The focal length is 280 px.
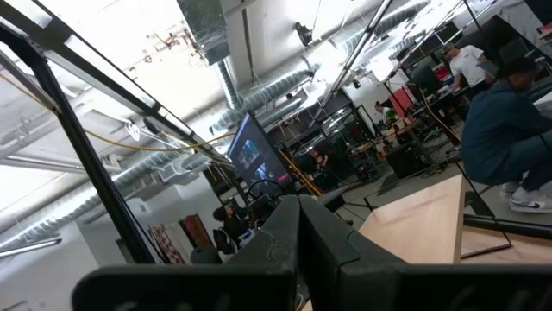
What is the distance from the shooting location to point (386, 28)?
4.689m

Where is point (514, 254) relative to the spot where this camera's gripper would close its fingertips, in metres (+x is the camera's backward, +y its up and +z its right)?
(-0.358, -0.145, 0.394)

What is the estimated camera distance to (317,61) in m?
4.551

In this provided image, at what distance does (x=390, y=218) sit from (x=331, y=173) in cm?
481.8

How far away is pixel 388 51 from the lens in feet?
16.560

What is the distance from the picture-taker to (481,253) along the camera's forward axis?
513 mm

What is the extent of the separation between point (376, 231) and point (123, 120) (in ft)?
11.177

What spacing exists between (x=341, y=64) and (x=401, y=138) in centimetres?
161.6

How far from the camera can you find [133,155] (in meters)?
4.122

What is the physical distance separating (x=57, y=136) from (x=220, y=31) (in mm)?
2215

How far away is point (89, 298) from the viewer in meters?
0.036

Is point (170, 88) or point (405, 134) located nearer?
point (170, 88)

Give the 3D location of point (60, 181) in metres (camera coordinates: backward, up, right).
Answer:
(-3.712, -0.327, -2.854)

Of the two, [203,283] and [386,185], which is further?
[386,185]

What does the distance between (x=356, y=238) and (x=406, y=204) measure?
0.546 meters

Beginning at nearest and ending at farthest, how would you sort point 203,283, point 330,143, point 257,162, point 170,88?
point 203,283 → point 257,162 → point 170,88 → point 330,143

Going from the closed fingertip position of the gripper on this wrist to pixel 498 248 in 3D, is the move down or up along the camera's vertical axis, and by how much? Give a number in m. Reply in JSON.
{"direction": "down", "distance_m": 0.145}

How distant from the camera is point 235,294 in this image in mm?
36

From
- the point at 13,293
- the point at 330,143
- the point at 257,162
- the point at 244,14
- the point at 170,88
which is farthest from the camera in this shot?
the point at 330,143

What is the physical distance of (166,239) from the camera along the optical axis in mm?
4157

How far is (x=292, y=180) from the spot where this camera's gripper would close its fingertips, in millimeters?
1075

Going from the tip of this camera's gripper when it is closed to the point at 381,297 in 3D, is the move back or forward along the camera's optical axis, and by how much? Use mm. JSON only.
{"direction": "back", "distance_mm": 65}

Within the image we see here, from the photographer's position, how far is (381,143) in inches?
194.15

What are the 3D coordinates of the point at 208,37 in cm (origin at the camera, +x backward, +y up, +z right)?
(-245.9, 105.3, -58.0)

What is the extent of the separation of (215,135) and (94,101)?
1.901m

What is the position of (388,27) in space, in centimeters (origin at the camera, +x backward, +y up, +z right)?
(-469.6, 219.2, 193.1)

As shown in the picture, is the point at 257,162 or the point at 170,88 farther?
the point at 170,88
